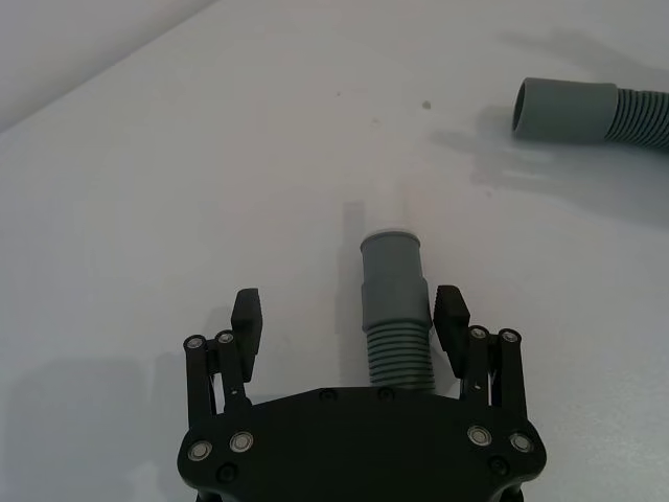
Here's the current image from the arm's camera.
Is pixel x=301, y=141 nearer than 4 inches to the camera or not?
no
Who's closer to the camera, pixel x=647, y=261 or pixel x=250, y=91?
Going with pixel x=647, y=261.
How much farther from the camera is pixel x=24, y=85 than pixel x=340, y=337? [inches]
Estimated 4 inches.
What's the camera's distance to pixel x=222, y=248? [inches]
8 inches or so.
If you stretched a string from pixel x=222, y=248 straight to pixel x=24, y=85, how long would it be? [inches]
~8 inches
